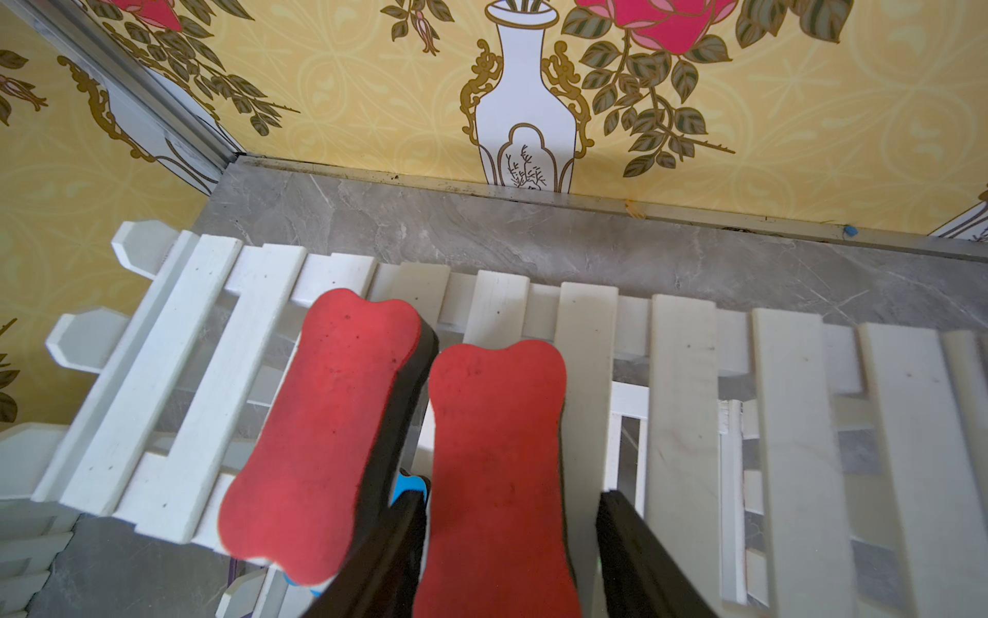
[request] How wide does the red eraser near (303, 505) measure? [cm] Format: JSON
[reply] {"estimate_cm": 3.9}
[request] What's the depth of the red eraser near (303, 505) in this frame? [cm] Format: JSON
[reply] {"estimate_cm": 8.6}
